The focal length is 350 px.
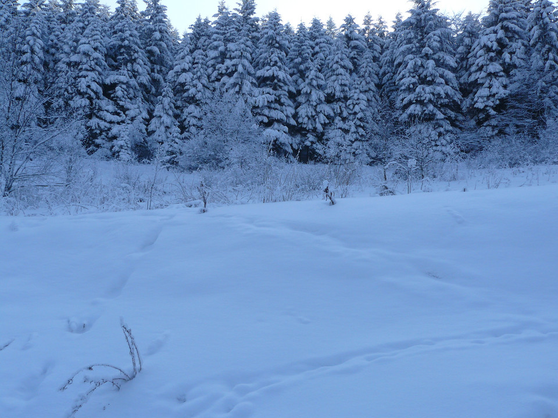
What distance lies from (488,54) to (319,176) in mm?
16793

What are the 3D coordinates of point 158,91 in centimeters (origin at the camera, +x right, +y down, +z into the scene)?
(-879, -862, 2547)

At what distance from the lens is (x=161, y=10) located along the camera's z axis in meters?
24.8

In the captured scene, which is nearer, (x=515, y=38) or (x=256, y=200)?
(x=256, y=200)

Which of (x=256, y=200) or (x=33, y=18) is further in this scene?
(x=33, y=18)

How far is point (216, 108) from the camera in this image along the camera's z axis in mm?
17297

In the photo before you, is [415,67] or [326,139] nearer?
[415,67]

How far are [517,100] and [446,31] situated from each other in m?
5.24

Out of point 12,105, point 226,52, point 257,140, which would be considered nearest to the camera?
point 12,105

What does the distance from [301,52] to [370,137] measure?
799 cm

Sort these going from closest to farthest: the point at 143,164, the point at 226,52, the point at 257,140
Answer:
the point at 257,140, the point at 143,164, the point at 226,52

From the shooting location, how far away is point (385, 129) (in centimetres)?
1919

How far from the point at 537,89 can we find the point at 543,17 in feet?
12.3

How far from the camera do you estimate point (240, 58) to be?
21891 mm

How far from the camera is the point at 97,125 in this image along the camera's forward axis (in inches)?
845

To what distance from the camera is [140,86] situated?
24188 millimetres

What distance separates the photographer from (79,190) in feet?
24.0

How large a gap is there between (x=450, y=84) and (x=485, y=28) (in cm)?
413

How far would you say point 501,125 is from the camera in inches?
728

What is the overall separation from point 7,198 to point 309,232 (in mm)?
6026

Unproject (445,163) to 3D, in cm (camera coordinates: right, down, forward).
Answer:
(648, -177, 1353)

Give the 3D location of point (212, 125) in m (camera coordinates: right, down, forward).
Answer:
(-3.28, -4.12, 17.17)

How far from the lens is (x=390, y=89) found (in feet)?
76.0
